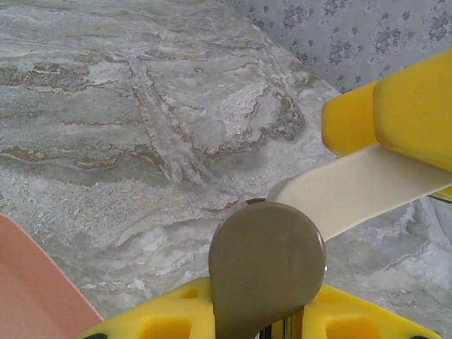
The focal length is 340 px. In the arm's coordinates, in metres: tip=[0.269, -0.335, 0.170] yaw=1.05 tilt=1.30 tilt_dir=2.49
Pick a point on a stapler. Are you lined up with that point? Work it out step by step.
Stapler: pixel (266, 255)
Where the gripper would land if it went straight down: (257, 300)
Error right in the picture ≈ -0.009 m (as if seen from straight overhead; perspective puts the point's pixel right of the landing spot)
Error up in the picture ≈ -0.002 m
Picture right, in the arm's axes = (cos(yaw), sin(yaw)) = (cos(1.05), sin(1.05)) = (0.498, 0.867)
Picture up, in the arm's axes = (-sin(yaw), cos(yaw)) = (-0.867, 0.498)
Move = error right × picture right + error up × picture up = -0.009 × (0.498, 0.867) + (-0.002) × (-0.867, 0.498) = (-0.003, -0.009) m
Goal = tip + move = (0.269, -0.335) + (-0.003, -0.009) = (0.266, -0.344) m
Distance to move = √((-0.003)² + (-0.009)²) = 0.009 m
Lined up (within 0.02 m)? 0.009 < 0.02, so yes
